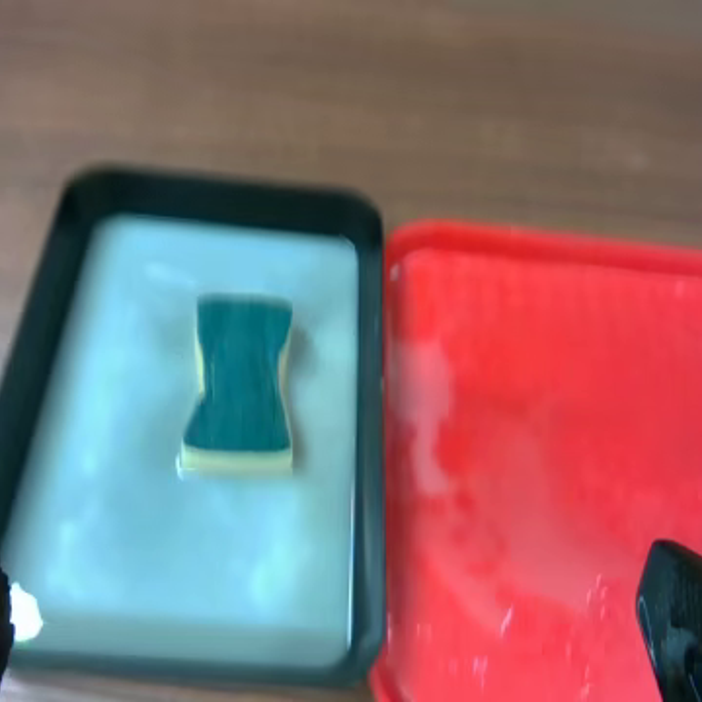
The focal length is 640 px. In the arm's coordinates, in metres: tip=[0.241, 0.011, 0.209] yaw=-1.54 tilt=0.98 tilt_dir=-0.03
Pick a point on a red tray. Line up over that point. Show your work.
Red tray: pixel (646, 390)
Spot straight below the gripper: (275, 668)
Offset right in the picture ≈ 0.216 m
Offset up in the picture ≈ 0.151 m
Picture right, in the arm's axes = (cos(yaw), sin(yaw)) = (cos(-1.54), sin(-1.54)) = (0.031, -1.000)
Picture up, in the arm's axes = (-sin(yaw), cos(yaw)) = (1.000, 0.031)
Move = offset right * picture right + offset up * picture up = 0.216 * (0.031, -1.000) + 0.151 * (1.000, 0.031) = (0.158, -0.211) m
Goal = tip + move = (0.241, 0.011) + (0.158, -0.211) = (0.399, -0.200) m
Distance to move = sqrt(0.158^2 + (-0.211)^2) = 0.264 m
Lined up already (within 0.02 m)? 0.264 >= 0.02, so no
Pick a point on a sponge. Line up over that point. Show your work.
Sponge: pixel (238, 441)
Spot straight below the gripper: (275, 668)
Offset right in the picture ≈ -0.023 m
Offset up in the picture ≈ 0.097 m
Picture right, in the arm's axes = (cos(yaw), sin(yaw)) = (cos(-1.54), sin(-1.54)) = (0.031, -1.000)
Picture up, in the arm's axes = (-sin(yaw), cos(yaw)) = (1.000, 0.031)
Move = offset right * picture right + offset up * picture up = -0.023 * (0.031, -1.000) + 0.097 * (1.000, 0.031) = (0.096, 0.026) m
Goal = tip + move = (0.241, 0.011) + (0.096, 0.026) = (0.337, 0.037) m
Distance to move = sqrt(0.096^2 + 0.026^2) = 0.099 m
Lined up already (within 0.02 m)? 0.099 >= 0.02, so no
